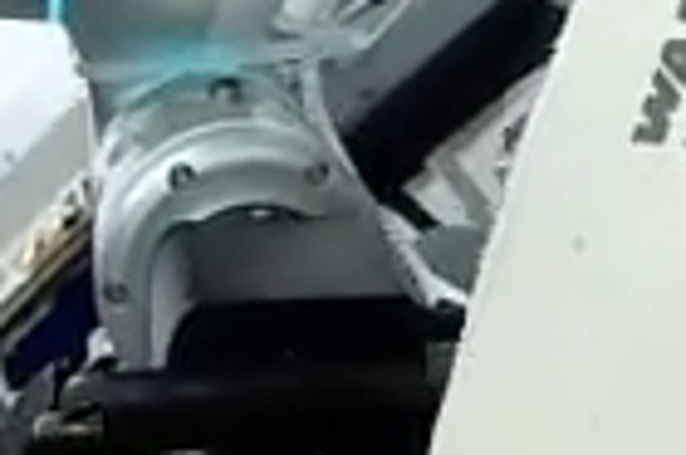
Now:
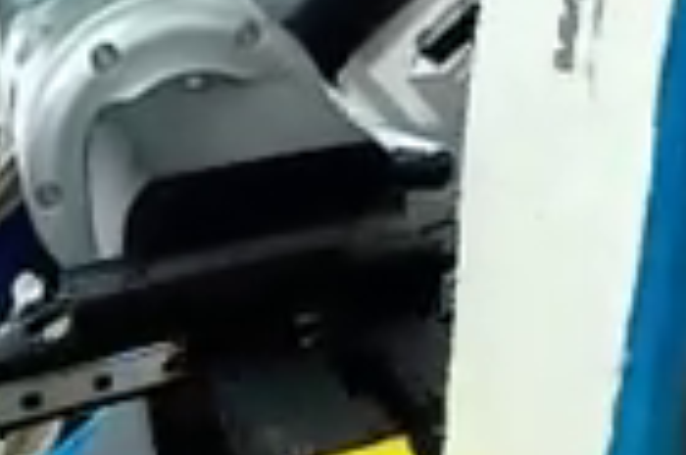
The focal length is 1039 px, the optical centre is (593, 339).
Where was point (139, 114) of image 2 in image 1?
[204, 237]
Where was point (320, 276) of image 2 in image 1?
[337, 413]
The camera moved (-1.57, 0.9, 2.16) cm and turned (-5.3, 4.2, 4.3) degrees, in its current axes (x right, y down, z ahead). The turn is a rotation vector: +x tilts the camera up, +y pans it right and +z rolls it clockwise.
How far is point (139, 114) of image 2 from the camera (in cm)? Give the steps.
Match in image 1: (204, 237)
Lens distortion: too large to triangulate
Estimated depth ≈ 23.7 cm
